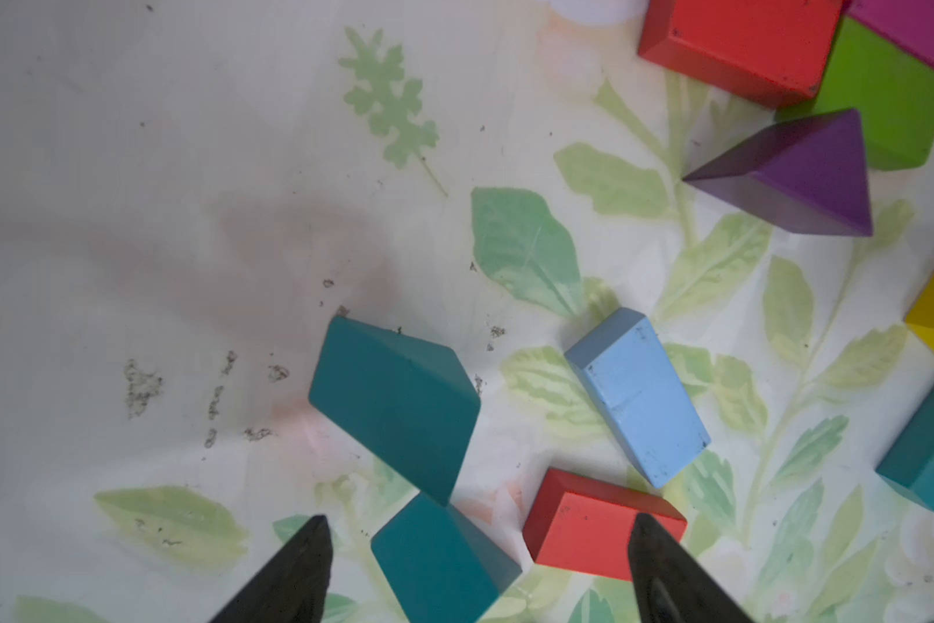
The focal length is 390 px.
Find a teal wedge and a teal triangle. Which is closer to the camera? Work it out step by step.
Teal wedge: pixel (439, 573), depth ~ 13.2 cm
Teal triangle: pixel (391, 398), depth ~ 10.8 cm
Compare the depths: 10.8 < 13.2
Answer: teal triangle
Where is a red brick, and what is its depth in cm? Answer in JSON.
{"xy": [591, 536], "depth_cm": 14.8}
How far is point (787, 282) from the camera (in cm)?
16.4
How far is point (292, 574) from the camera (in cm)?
7.6
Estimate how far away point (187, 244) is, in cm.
10.9
